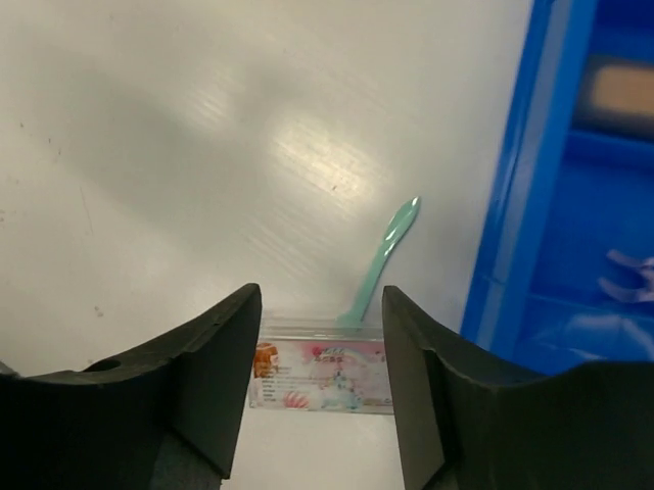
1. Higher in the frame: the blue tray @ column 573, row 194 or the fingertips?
the blue tray @ column 573, row 194
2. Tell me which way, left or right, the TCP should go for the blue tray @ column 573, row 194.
right
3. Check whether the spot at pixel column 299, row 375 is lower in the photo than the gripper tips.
yes
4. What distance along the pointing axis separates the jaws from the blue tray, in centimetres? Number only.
10.1
